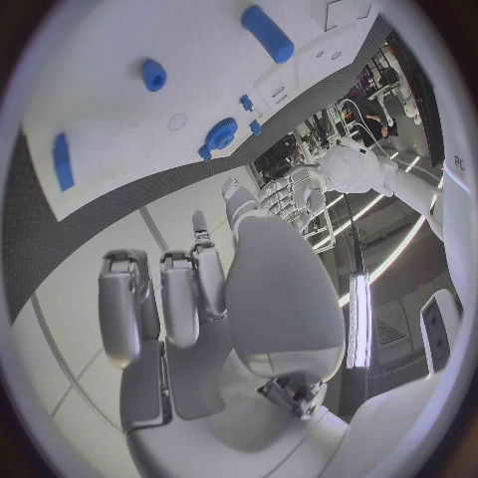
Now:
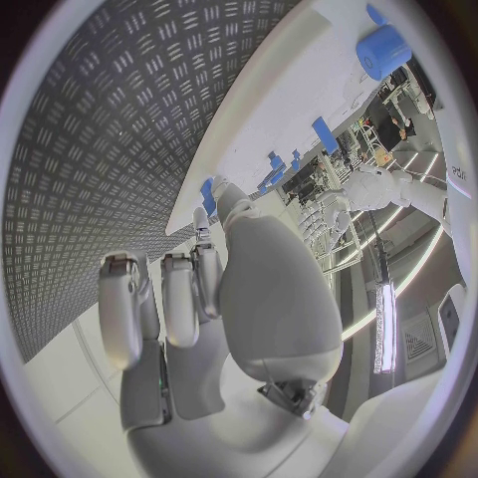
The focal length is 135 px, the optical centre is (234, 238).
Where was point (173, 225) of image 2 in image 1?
[64, 203]
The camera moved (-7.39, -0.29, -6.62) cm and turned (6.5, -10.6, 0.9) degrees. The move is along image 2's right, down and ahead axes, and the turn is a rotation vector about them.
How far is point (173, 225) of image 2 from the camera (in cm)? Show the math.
In image 1: (64, 203)
Lens distortion: too large to triangulate
Depth by eye ≈ 16.3 cm
